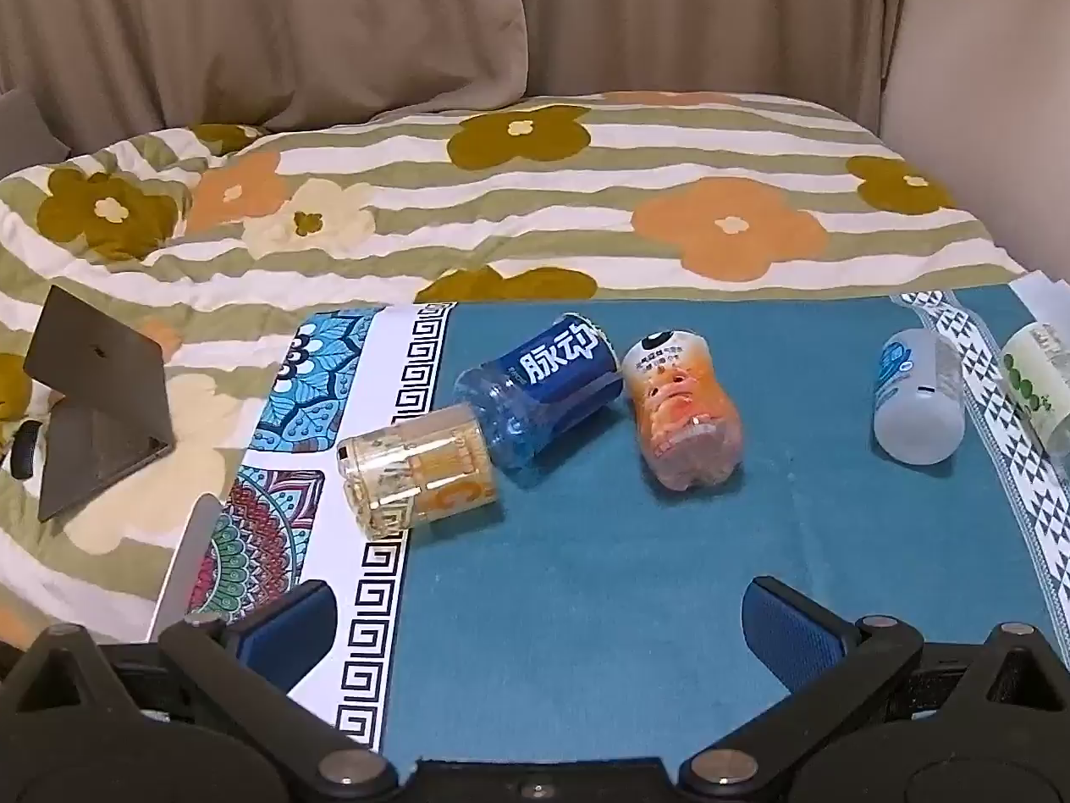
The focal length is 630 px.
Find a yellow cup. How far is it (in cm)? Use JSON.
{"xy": [420, 479], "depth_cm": 32.1}
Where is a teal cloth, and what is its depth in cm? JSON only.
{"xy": [593, 575], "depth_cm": 33.5}
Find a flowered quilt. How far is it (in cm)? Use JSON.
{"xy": [551, 211], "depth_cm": 91.1}
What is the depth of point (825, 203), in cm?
89.1
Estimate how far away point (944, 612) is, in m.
0.294
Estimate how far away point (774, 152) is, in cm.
100.3
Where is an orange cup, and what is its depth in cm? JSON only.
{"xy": [686, 414], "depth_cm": 32.8}
